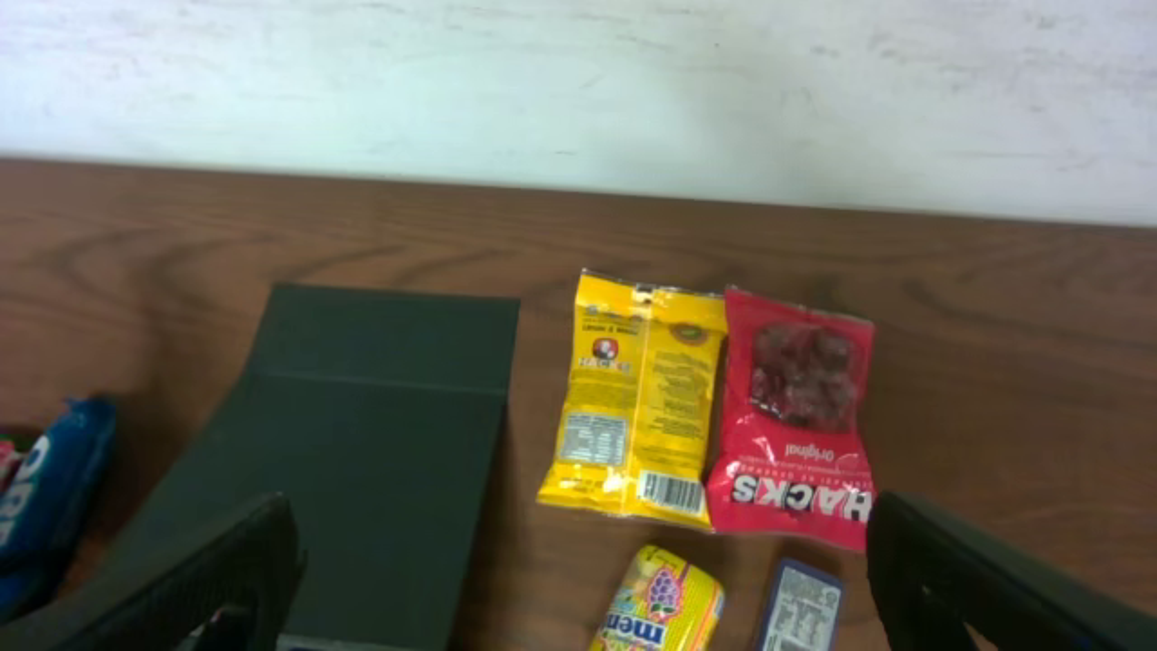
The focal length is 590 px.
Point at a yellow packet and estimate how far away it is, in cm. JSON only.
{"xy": [624, 471], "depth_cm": 37.3}
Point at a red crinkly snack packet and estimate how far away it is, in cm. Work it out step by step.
Pixel: (789, 485)
Edges: (786, 535), (808, 309)
Size in the image = sqrt((808 - 786)^2 + (535 - 309)^2) = 227 px
True size ≈ 15.5 cm
Depth = focal length * true size / size in the image = 590 * 15.5 / 227 = 40.3 cm
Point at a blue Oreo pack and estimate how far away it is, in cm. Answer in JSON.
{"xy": [46, 500], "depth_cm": 36.7}
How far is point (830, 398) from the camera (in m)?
0.387
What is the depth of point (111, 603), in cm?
6.2
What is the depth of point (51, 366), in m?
0.445
